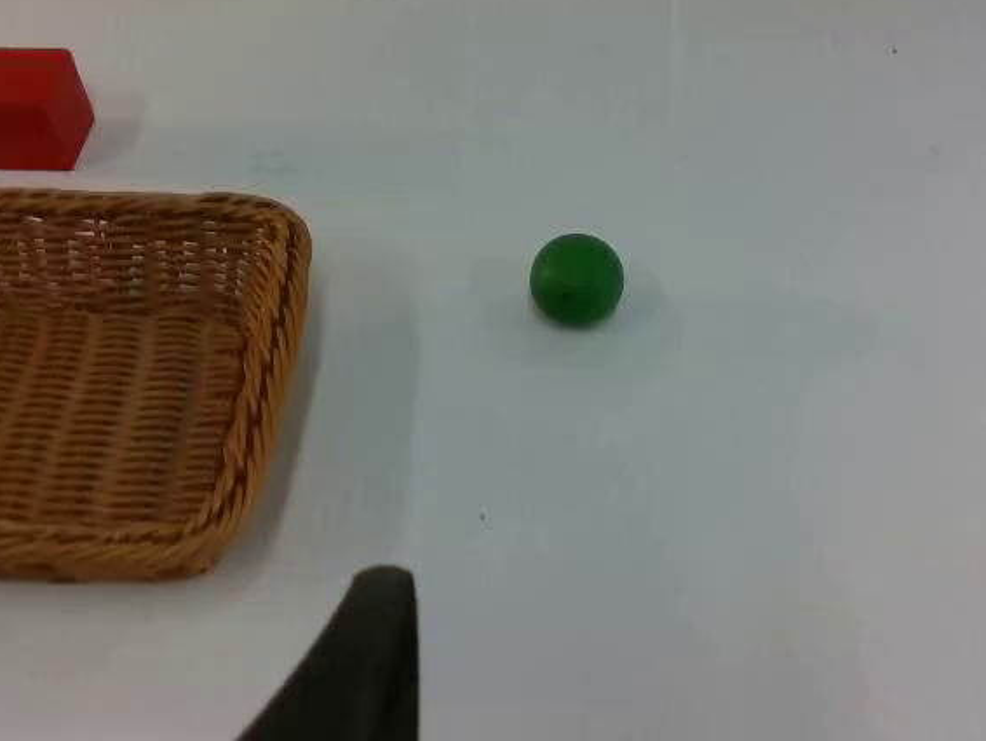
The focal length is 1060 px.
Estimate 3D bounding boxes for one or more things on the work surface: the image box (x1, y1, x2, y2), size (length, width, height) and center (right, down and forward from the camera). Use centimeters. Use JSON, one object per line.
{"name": "green ball", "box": [530, 234, 624, 328], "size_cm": [4.0, 3.4, 3.6], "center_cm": [3.9, -3.7, 50.3]}

